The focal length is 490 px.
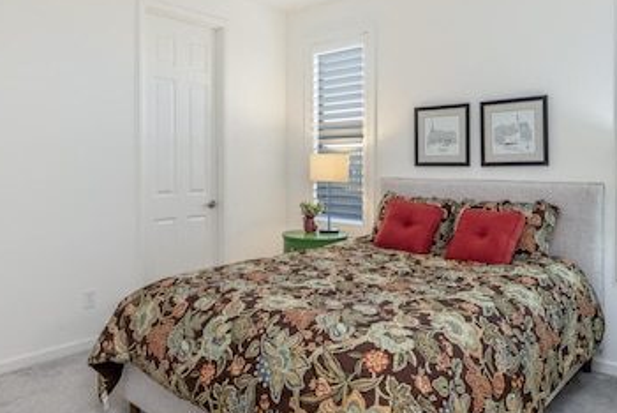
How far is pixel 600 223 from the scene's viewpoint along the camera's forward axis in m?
2.79

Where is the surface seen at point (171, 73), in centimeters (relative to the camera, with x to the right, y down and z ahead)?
(-104, -104, 386)

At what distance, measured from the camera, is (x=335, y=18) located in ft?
13.7

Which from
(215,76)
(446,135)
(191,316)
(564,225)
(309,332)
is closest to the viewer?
(309,332)

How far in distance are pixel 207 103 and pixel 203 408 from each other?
280 cm

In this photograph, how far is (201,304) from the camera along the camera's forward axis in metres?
2.02

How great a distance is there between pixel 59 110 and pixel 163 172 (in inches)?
33.4

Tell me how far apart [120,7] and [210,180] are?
4.77 feet

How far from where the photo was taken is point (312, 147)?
4.44 m

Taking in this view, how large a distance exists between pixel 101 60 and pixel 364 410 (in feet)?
9.82

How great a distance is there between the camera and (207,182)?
417 cm

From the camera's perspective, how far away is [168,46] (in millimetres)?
3825

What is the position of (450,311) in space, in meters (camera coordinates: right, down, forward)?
(0.52, 0.38, 1.79)

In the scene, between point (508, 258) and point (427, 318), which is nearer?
point (427, 318)

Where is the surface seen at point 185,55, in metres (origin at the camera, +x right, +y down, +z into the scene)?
(-0.96, -1.20, 3.94)

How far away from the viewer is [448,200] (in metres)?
3.25

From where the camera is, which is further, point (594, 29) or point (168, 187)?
point (168, 187)

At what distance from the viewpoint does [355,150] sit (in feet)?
13.6

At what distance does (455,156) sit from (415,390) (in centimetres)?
235

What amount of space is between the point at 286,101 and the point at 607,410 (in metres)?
3.43

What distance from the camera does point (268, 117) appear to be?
4.50 meters

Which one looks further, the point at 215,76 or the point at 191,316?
the point at 215,76

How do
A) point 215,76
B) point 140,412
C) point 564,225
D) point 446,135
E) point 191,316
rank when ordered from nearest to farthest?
1. point 191,316
2. point 140,412
3. point 564,225
4. point 446,135
5. point 215,76
